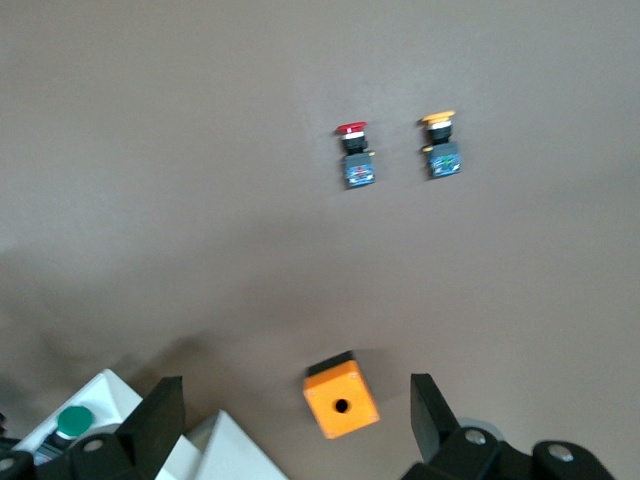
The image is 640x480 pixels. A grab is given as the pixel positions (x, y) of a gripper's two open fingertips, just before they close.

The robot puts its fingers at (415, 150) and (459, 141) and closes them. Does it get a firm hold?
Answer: Yes

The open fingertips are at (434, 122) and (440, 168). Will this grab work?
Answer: No

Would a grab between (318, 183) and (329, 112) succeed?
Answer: No

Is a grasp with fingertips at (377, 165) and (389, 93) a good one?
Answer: No

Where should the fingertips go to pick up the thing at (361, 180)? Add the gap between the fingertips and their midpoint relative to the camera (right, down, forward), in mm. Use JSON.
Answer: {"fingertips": [[335, 158], [378, 151]], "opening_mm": 57, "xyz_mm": [44, -111, 496]}

